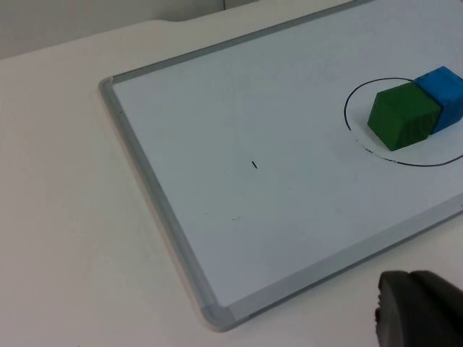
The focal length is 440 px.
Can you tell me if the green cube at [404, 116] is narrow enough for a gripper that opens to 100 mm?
Yep.
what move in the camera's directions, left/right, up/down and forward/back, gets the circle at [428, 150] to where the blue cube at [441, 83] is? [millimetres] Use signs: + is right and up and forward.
+11, +74, -7
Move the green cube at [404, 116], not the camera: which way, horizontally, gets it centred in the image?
left
